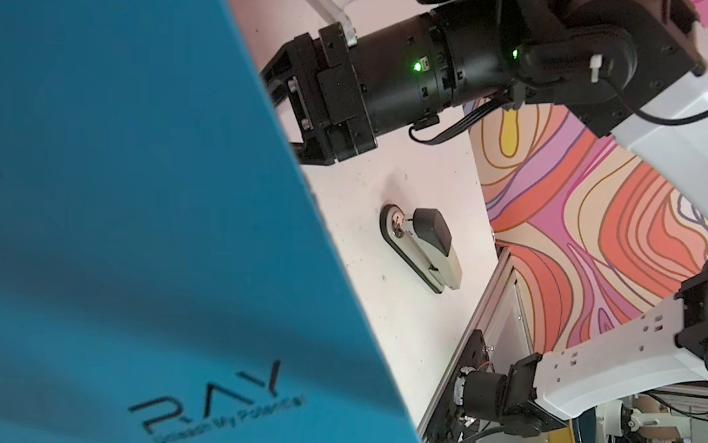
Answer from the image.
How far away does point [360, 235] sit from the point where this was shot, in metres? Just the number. 0.453
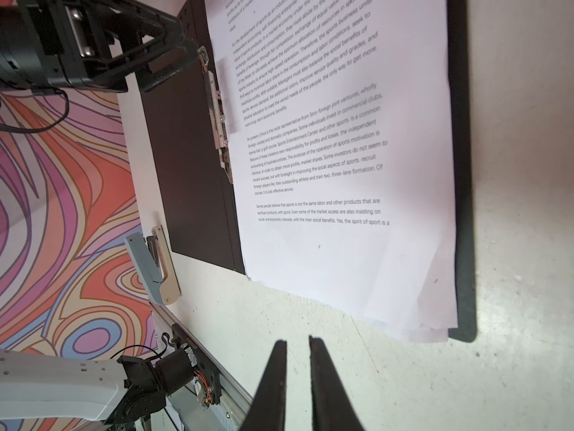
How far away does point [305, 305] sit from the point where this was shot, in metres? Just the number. 0.235
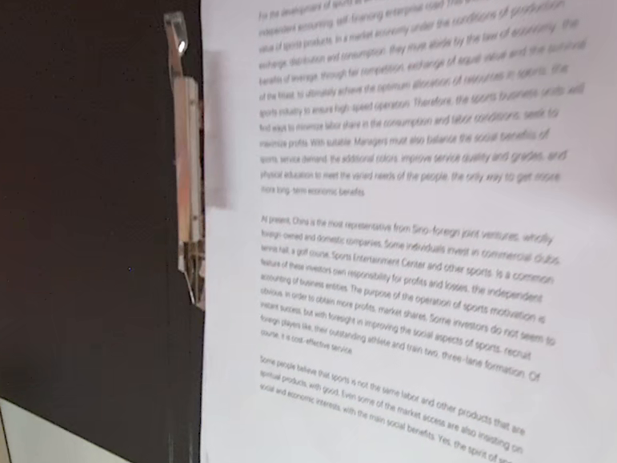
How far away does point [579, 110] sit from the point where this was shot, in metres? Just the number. 0.169
